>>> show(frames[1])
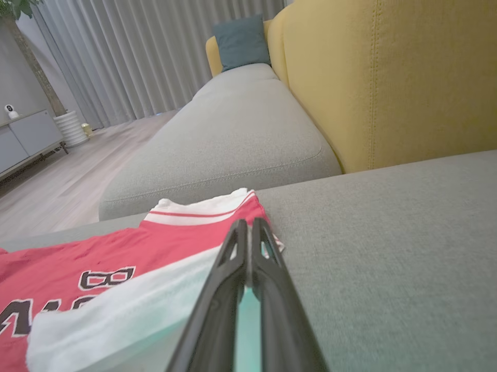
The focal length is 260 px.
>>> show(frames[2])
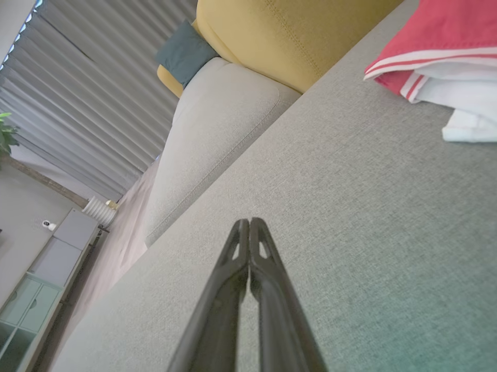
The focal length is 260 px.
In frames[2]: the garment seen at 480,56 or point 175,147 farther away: Point 175,147.
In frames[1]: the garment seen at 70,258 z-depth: 1.0 ft.
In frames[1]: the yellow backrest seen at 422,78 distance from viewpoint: 1.2 ft.
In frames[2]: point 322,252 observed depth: 0.6 ft.
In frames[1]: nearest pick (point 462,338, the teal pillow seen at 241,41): Point 462,338.
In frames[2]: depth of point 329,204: 0.6 ft.
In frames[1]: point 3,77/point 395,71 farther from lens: Point 3,77.
